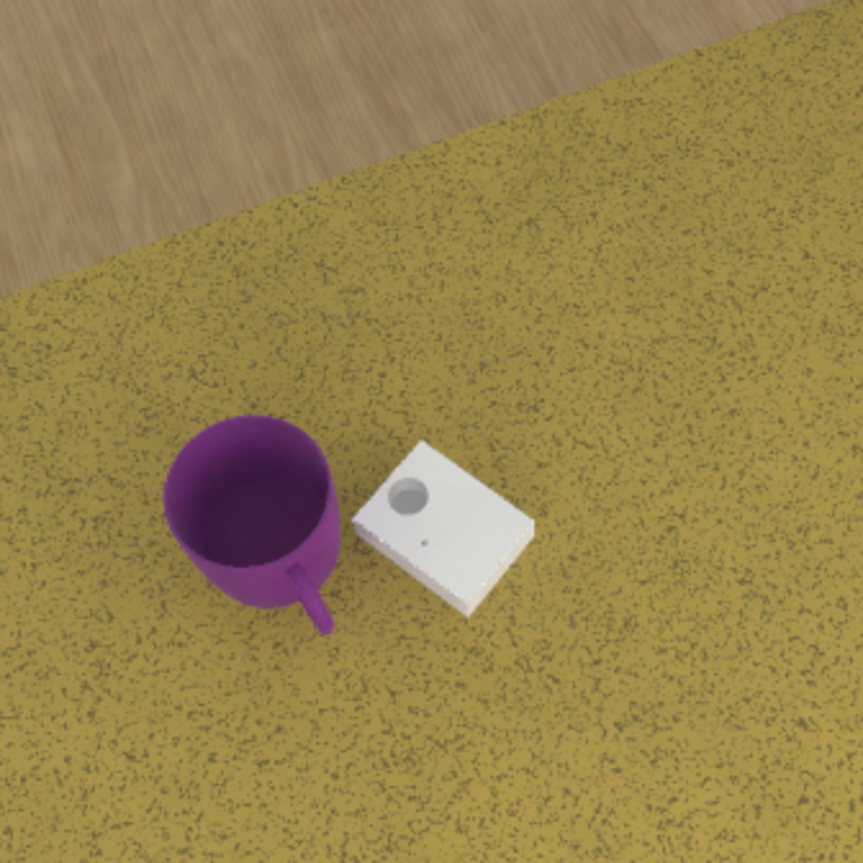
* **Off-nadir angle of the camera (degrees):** 25
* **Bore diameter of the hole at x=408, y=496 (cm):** 2.5
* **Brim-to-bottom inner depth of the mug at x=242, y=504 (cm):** 8.1
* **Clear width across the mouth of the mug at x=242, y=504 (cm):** 9.2
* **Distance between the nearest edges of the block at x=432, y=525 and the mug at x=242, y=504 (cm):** 0.7
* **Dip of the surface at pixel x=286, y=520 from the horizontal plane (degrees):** 0
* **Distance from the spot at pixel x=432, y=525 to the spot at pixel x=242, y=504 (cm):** 12.5
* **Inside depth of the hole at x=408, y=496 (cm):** 2.0
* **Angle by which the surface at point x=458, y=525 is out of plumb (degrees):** 90
